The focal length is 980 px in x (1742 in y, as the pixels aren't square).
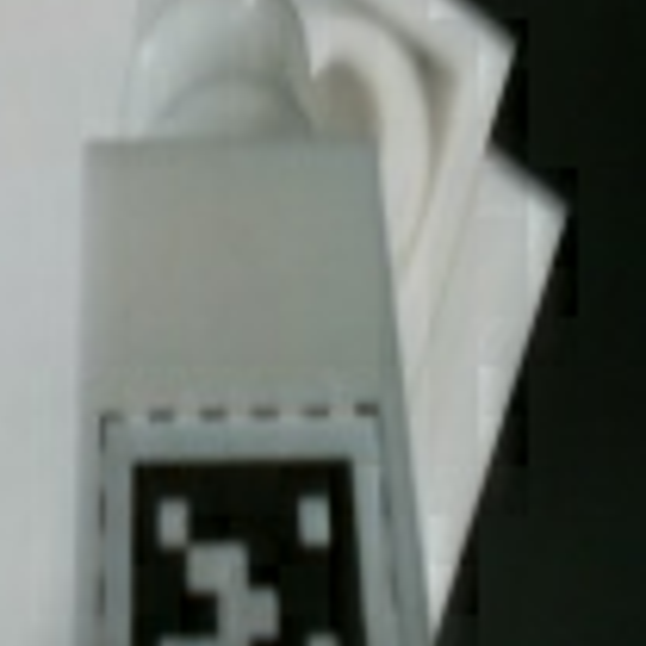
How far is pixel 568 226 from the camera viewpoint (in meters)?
0.249

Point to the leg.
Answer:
(245, 357)

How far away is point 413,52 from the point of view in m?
0.212

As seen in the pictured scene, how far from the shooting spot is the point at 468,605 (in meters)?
0.259

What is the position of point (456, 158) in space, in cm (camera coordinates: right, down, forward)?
(2.8, -2.0, 21.5)

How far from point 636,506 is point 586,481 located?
0.048ft

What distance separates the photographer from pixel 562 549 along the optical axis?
0.263 metres

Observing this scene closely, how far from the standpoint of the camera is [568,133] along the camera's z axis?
0.246 metres

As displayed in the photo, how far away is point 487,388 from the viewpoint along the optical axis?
22.4cm

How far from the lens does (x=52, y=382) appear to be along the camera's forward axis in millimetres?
223

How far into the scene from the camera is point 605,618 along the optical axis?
0.883ft

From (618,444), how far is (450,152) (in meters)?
0.077

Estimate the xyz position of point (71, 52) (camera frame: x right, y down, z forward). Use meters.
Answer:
(-0.056, -0.034, 0.214)

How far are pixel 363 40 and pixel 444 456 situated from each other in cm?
5.5

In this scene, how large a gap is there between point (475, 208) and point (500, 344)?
0.060 feet
